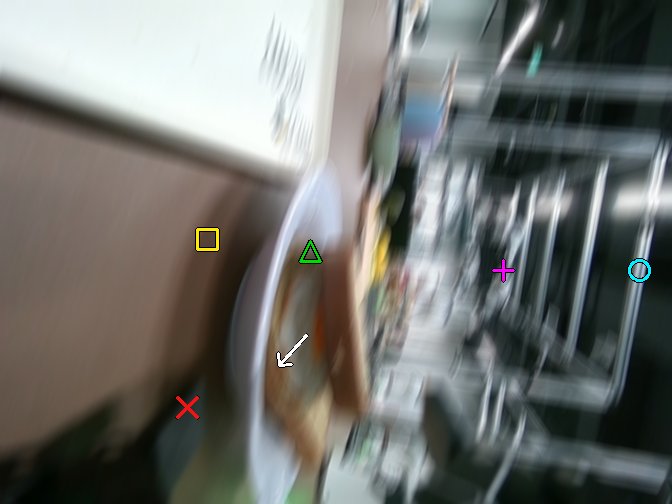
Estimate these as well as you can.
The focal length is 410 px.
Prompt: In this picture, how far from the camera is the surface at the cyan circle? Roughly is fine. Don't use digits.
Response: one thousand seven hundred ninety-eight millimetres

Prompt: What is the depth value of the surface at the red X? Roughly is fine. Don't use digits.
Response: one hundred thirty-six millimetres

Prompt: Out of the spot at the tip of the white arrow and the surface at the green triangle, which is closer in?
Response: the spot at the tip of the white arrow

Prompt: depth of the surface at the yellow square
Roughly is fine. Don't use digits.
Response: one hundred ninety millimetres

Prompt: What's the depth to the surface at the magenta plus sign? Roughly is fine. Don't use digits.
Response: two thousand four hundred twelve millimetres

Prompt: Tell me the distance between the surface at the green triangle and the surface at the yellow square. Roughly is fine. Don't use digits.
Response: one hundred nineteen millimetres

